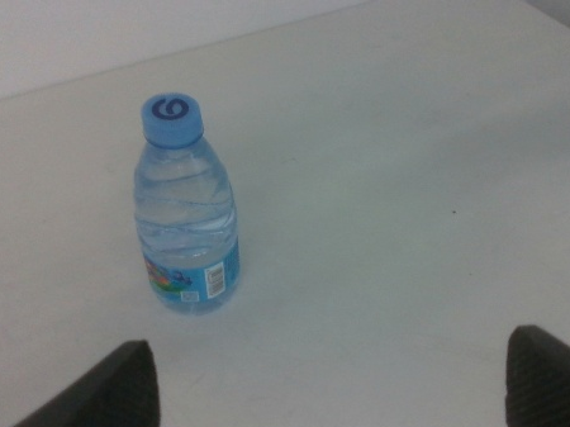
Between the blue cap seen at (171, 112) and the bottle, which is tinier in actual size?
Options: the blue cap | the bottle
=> the blue cap
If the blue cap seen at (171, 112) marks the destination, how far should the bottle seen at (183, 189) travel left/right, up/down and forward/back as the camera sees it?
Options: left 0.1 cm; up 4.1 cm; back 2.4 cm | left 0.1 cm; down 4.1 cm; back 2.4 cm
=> left 0.1 cm; up 4.1 cm; back 2.4 cm
